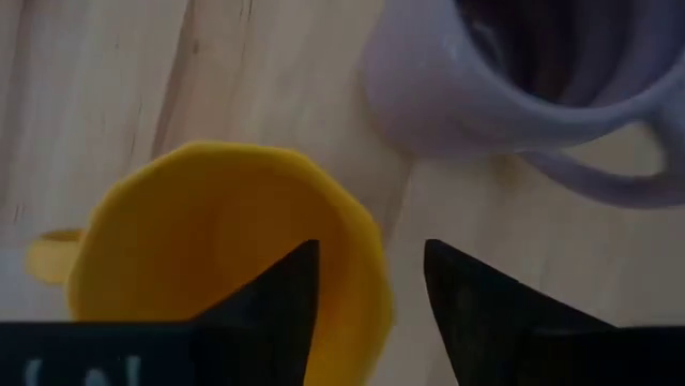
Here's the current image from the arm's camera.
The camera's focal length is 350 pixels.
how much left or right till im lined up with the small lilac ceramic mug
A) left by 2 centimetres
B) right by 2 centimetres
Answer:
B) right by 2 centimetres
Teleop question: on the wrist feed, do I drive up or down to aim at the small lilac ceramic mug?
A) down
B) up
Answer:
B) up
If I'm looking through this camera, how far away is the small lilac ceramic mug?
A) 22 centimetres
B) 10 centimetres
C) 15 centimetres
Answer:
B) 10 centimetres
